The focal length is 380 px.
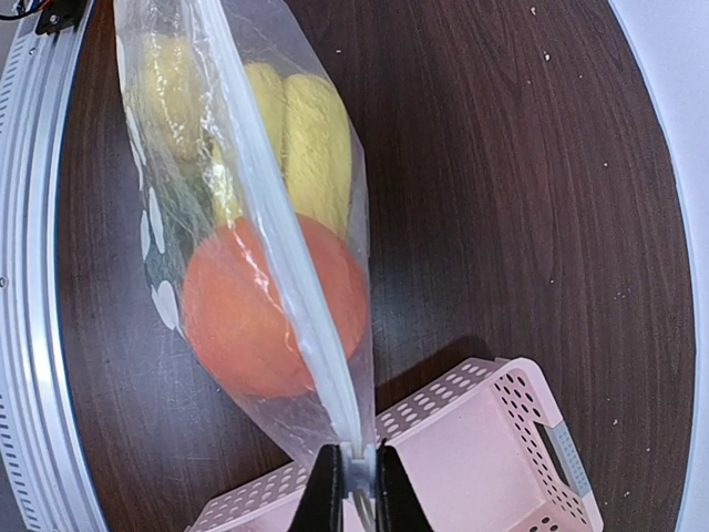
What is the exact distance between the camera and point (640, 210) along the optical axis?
344mm

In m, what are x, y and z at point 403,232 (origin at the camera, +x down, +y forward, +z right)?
(-0.026, 0.310, 0.036)

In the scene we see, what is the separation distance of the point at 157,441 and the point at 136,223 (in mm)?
191

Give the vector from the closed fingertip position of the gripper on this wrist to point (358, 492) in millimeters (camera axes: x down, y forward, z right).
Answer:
(2, -11, -2)

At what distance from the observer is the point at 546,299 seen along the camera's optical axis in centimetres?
31.9

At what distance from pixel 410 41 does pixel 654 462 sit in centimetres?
56.5

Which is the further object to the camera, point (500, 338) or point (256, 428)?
point (500, 338)

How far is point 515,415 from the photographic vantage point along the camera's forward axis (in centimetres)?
27.4

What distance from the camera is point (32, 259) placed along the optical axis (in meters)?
0.268

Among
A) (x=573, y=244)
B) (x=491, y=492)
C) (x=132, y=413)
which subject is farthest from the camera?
(x=573, y=244)

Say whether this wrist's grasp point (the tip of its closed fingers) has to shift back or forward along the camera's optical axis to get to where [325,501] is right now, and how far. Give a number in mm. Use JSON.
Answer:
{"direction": "back", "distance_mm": 26}

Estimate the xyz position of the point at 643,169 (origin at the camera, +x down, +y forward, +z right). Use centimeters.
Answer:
(-11.3, 35.0, 33.7)

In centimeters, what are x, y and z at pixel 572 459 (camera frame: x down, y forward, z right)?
(14.6, 22.4, 15.8)

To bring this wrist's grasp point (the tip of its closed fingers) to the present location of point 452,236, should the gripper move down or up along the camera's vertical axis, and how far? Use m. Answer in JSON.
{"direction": "up", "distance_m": 0.078}

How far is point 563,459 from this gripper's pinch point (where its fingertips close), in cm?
22.3

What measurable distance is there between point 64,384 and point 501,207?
439mm

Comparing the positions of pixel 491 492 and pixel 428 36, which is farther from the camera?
pixel 428 36

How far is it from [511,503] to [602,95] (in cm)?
46.0

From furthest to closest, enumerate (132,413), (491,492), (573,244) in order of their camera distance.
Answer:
1. (573,244)
2. (491,492)
3. (132,413)

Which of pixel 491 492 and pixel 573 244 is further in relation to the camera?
pixel 573 244

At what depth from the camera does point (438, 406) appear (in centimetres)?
23.9

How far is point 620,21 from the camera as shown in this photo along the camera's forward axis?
1.241ft

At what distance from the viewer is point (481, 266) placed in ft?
1.032

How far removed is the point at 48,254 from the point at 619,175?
23.55 inches

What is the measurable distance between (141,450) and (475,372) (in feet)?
0.959

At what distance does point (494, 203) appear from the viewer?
321 millimetres

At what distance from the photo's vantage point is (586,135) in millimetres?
343
